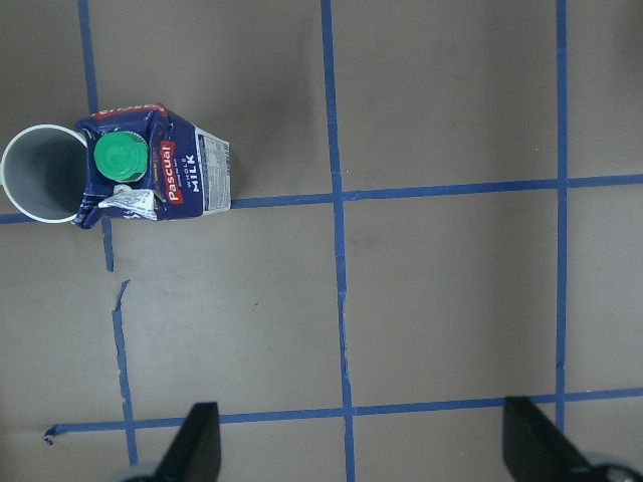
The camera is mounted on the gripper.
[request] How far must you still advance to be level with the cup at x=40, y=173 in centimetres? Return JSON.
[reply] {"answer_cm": 29.0}
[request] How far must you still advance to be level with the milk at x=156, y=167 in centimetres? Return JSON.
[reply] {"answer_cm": 15.4}
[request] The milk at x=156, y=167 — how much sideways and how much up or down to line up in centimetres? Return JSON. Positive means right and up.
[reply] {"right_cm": -12.1, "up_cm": 8.9}
